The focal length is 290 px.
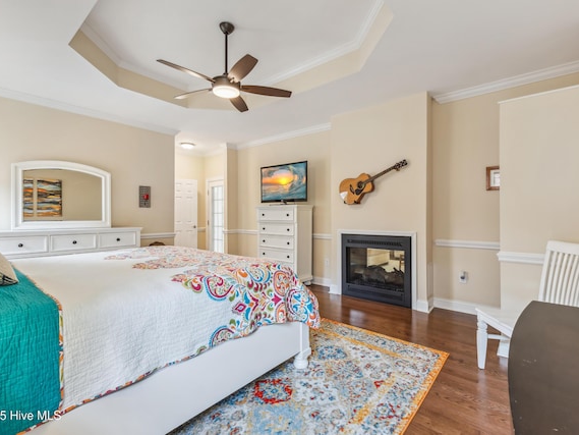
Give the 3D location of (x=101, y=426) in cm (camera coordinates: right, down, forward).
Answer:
(-74, 82, 115)

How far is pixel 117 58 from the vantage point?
123 inches

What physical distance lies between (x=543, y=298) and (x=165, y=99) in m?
4.26

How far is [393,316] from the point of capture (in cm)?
313

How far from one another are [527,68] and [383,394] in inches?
128

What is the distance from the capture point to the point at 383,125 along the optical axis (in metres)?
3.61

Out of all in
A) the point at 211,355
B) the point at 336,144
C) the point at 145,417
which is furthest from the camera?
the point at 336,144

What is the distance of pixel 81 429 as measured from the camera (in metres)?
1.10

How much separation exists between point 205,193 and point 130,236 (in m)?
2.69

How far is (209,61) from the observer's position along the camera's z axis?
3.13m

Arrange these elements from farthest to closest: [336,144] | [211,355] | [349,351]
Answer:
[336,144] > [349,351] > [211,355]

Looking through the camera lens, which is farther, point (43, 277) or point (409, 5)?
point (409, 5)

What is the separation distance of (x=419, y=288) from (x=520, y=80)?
96.4 inches

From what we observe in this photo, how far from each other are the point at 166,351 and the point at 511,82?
389 cm

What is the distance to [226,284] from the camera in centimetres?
163

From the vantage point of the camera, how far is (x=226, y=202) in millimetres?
5648

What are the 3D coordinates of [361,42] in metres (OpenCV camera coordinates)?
(0.70, -1.68, 2.72)

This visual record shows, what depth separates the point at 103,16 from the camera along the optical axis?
8.05 ft

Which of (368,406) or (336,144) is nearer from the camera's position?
(368,406)

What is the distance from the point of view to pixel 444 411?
5.36ft

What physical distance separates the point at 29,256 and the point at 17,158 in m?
1.14

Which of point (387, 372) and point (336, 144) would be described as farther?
point (336, 144)

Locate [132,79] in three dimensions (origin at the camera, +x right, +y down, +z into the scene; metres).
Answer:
(-1.81, -1.59, 3.34)
